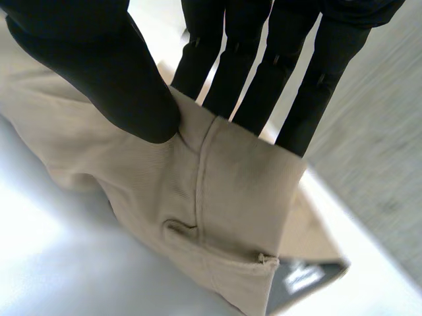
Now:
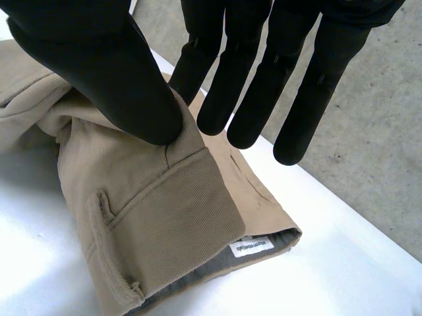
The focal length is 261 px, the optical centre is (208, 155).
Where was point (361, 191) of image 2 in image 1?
[417, 253]
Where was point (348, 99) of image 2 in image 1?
[418, 139]
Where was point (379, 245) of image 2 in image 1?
out of view
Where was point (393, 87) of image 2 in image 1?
out of view
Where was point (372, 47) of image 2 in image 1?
out of view
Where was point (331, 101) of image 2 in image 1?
[396, 139]
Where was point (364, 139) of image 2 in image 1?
out of view
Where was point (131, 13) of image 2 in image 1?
hidden
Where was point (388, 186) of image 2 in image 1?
out of view
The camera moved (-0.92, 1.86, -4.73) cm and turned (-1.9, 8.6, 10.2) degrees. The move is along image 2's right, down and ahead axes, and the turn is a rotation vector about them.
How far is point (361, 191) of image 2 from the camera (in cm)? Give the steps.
Same point in image 1: (417, 253)
Lens distortion: small
Without the rotation = (417, 253) rotated by (1.9, -8.6, -10.2) degrees = (369, 203)
Disparity in y = 203 - 191 = 12 px
Pixels from centre = 203 - 155 = 48 px
Depth = (focal length * move down - pixels from centre * move ahead) / disparity = (261 * 1.86 - 48 * (-4.73)) / 12 = (485.46 - (-227.04)) / 12 = 712.5 / 12 = 59.4 cm
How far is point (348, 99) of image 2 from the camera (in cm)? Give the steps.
Same point in image 1: (418, 139)
Lens distortion: small
Without the rotation = (418, 139) rotated by (1.9, -8.6, -10.2) degrees = (355, 102)
Disparity in x = 355 - 348 = 7 px, too small to triangulate
Depth by eye ≈ 58.3 cm
